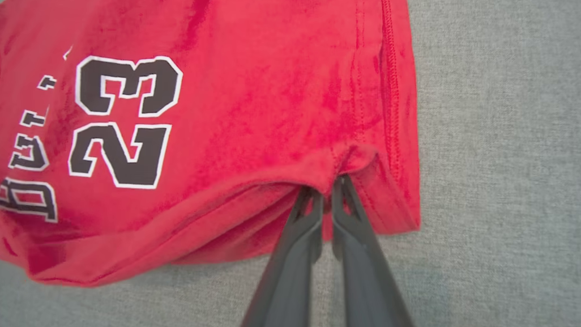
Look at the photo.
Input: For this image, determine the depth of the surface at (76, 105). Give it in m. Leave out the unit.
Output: 0.207
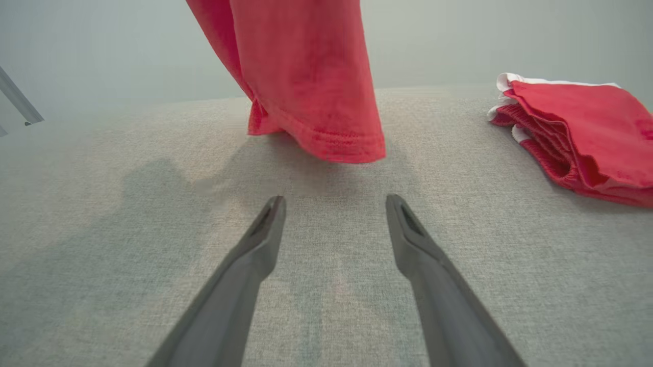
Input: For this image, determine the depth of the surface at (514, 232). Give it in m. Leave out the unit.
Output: 0.175
